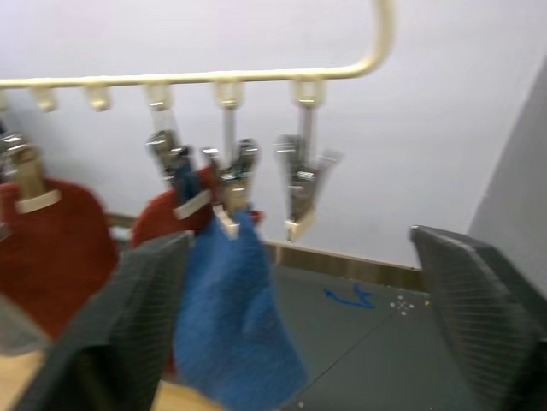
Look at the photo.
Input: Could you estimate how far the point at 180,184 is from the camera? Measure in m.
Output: 0.221 m
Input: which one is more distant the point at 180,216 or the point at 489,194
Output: the point at 489,194
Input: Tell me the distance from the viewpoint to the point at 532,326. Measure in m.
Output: 0.061 m
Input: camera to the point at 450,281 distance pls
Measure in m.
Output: 0.082 m
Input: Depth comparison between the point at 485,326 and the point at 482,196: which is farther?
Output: the point at 482,196
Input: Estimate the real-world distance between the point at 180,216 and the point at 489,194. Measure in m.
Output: 0.843 m
